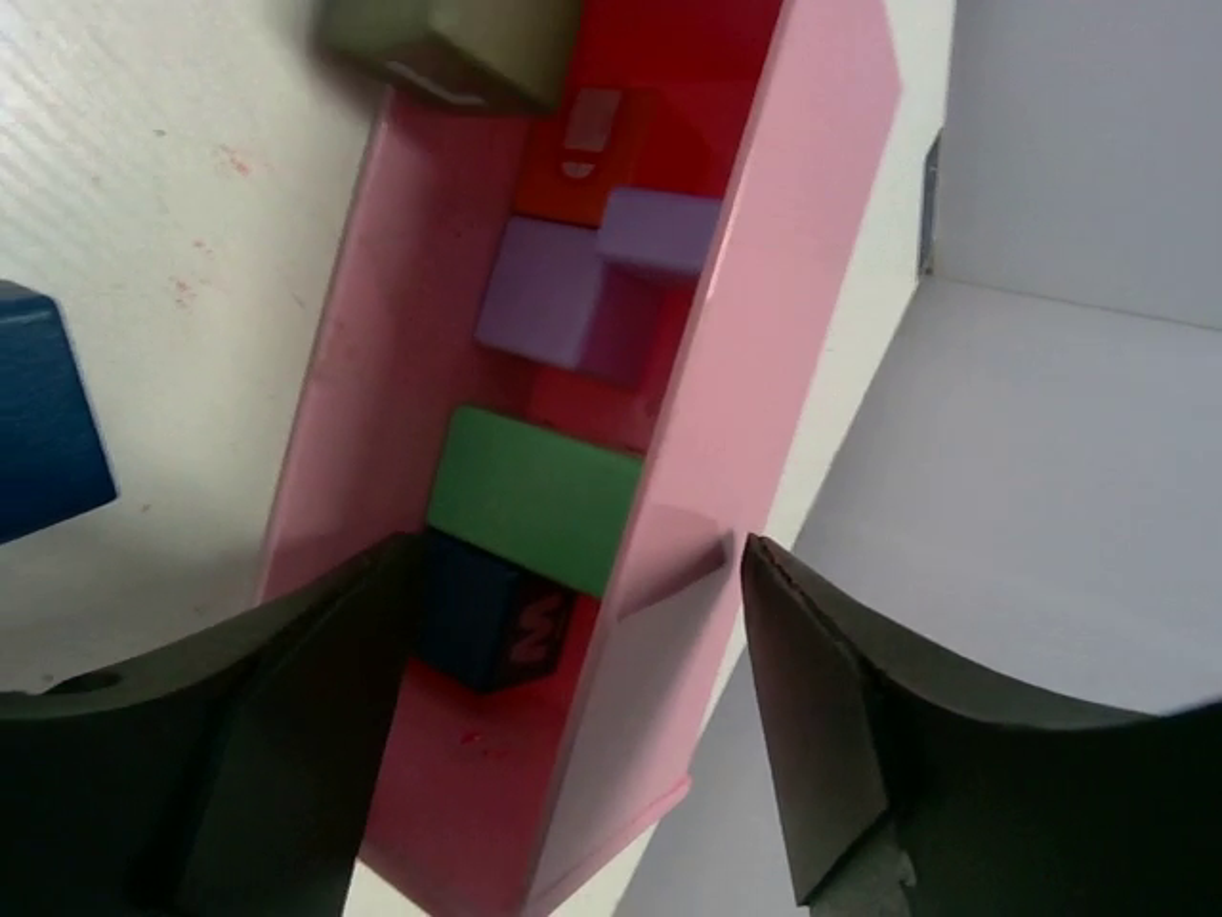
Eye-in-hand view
**Suppose a sound pulse were emitted from the camera. Which would it hit sooner, the lilac cube at pixel (x=562, y=310) or the blue block at pixel (x=58, y=478)?**
the blue block

**To drop the blue block at pixel (x=58, y=478) out of the shot soonest, which way should the camera pan, right or left?**
right

**A person stands opposite the camera, facing it. Is 'reach left from the blue block at pixel (x=58, y=478)' the right advice for getting the lilac cube at pixel (x=562, y=310)?**
yes

